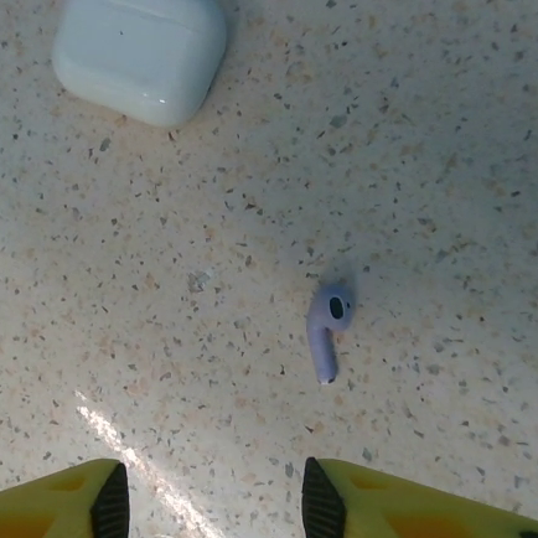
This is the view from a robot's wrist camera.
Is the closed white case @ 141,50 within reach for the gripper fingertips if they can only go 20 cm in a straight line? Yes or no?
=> yes
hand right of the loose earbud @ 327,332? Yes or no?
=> no
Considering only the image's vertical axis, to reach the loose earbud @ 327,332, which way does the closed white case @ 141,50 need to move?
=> down
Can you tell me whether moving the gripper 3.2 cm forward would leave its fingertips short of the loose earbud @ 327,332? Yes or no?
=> yes
